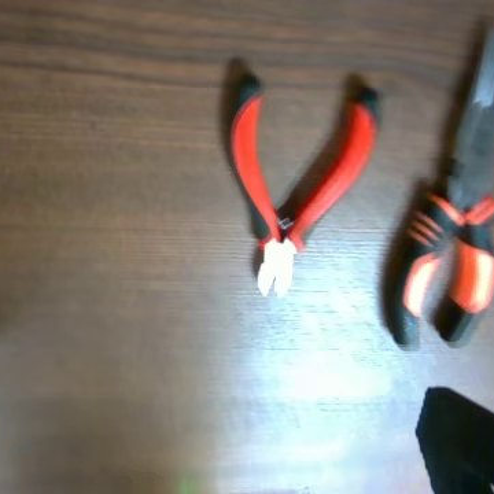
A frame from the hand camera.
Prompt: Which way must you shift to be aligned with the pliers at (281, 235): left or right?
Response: The answer is right.

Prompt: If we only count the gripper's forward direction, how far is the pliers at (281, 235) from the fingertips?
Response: Roughly 5.3 inches.

